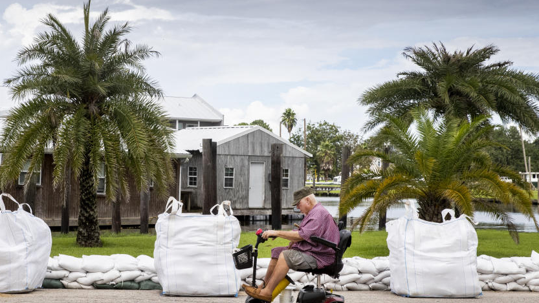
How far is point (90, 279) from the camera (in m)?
9.23
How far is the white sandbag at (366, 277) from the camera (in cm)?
959.4
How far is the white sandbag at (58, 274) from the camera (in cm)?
932.0
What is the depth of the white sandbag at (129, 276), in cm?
929.7
